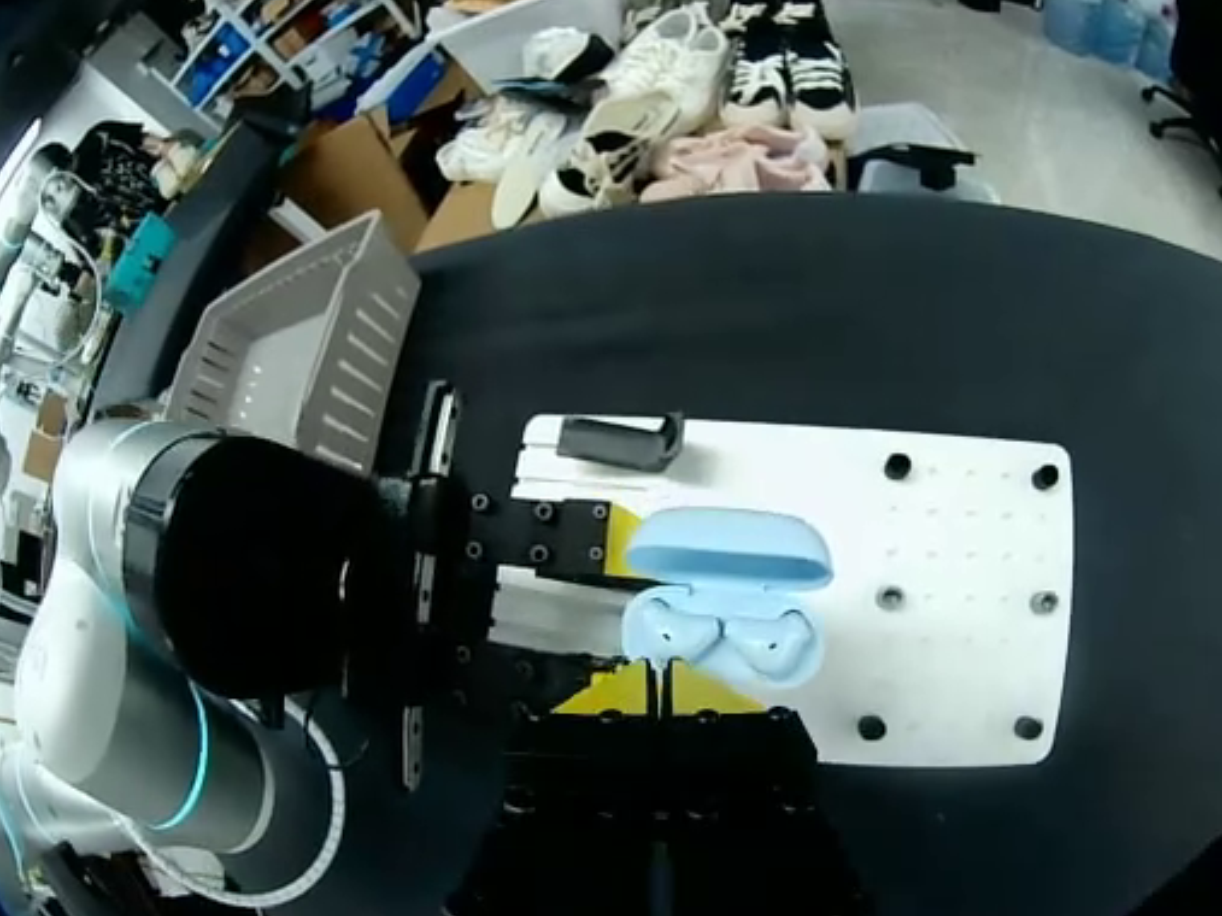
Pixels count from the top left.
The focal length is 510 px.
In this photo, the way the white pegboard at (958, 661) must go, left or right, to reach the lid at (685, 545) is left.
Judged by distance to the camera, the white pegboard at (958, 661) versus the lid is farther.
